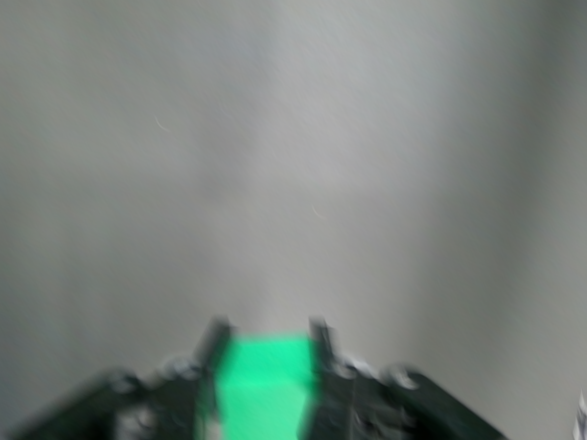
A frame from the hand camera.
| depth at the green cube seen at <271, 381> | 12 cm. |
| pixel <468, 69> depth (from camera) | 30 cm. |
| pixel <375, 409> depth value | 11 cm. |
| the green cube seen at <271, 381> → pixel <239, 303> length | 19 cm. |
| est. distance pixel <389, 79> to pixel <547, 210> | 20 cm. |
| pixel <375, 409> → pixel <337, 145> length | 22 cm. |
